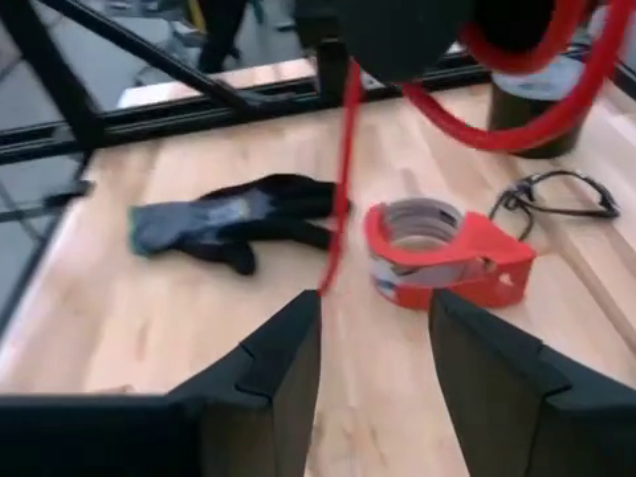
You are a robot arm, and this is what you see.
Input: Which one is less deep in the scene, point x=416, y=224 or point x=129, y=227?
Output: point x=416, y=224
Input: Which one is less deep in the scene, point x=531, y=184 or point x=155, y=196?
Output: point x=531, y=184
Input: Which one is less deep in the scene, point x=300, y=204 or point x=449, y=445?
Output: point x=449, y=445
